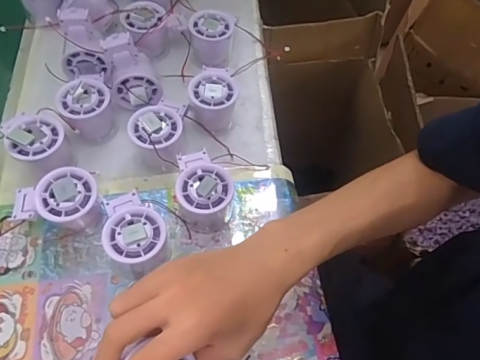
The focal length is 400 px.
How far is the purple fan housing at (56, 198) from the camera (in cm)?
41.2
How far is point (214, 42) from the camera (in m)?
0.513
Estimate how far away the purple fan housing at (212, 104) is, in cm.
48.9
